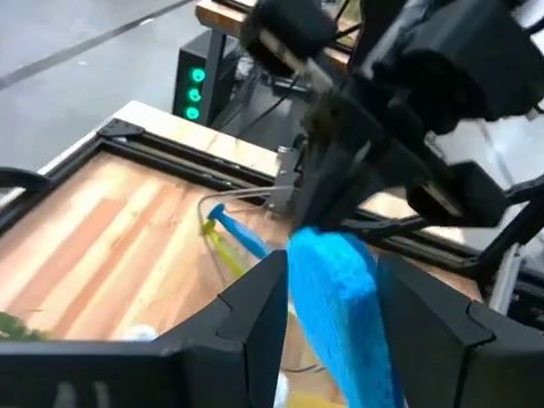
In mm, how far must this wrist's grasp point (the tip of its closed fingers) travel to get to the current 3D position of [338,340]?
28

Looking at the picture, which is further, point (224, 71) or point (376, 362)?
point (224, 71)

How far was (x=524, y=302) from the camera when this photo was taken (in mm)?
790

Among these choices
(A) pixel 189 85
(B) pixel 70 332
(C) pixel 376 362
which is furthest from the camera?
(A) pixel 189 85

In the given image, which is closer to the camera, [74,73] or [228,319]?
[228,319]

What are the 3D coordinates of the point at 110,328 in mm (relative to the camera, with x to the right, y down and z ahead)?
(-185, 143, 438)

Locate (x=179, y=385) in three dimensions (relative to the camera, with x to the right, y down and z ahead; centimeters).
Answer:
(-0.9, 1.8, 3.6)

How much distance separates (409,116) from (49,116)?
7.877 ft

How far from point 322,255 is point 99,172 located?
1.930ft

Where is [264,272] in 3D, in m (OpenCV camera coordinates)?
(-0.002, 0.016, 0.088)

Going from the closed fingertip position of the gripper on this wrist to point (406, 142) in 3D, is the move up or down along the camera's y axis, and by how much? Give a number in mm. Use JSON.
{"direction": "up", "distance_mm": 55}

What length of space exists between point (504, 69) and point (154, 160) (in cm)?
60.0

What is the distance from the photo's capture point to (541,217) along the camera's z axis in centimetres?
58.6

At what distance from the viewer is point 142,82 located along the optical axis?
2729mm

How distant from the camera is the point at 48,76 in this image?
246.2 cm

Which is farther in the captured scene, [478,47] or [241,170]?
[241,170]

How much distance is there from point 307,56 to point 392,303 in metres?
0.15

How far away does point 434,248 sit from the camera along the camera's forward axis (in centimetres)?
69.4

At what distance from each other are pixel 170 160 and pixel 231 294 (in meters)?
0.64

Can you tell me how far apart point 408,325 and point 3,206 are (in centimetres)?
57.5

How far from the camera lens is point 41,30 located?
113.87 inches

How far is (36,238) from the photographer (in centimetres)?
50.2

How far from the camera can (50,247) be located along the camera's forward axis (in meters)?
0.50

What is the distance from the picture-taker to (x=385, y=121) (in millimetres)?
198

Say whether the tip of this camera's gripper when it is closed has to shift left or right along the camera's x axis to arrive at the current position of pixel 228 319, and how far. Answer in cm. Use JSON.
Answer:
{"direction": "left", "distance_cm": 2.8}

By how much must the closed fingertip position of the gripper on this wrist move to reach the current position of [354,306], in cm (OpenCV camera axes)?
(0.4, 1.1, -0.1)

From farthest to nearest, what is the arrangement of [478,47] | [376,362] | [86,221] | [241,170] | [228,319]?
[241,170]
[86,221]
[478,47]
[376,362]
[228,319]
